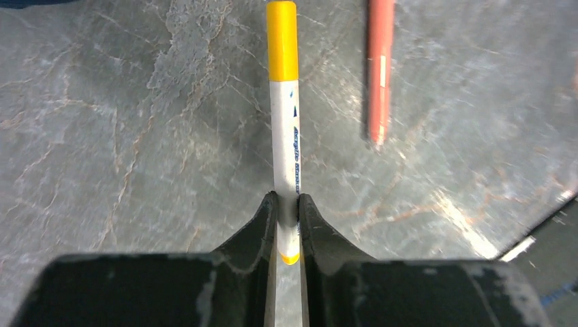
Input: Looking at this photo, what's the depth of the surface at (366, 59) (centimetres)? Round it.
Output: 16 centimetres.
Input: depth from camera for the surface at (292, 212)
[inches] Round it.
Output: 6 inches.
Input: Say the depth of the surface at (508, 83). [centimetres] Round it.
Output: 18 centimetres.
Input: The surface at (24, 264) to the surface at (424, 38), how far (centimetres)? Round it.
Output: 27 centimetres.
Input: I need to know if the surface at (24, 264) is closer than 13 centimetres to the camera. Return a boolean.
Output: False
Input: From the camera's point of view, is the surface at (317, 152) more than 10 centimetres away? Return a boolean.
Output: True
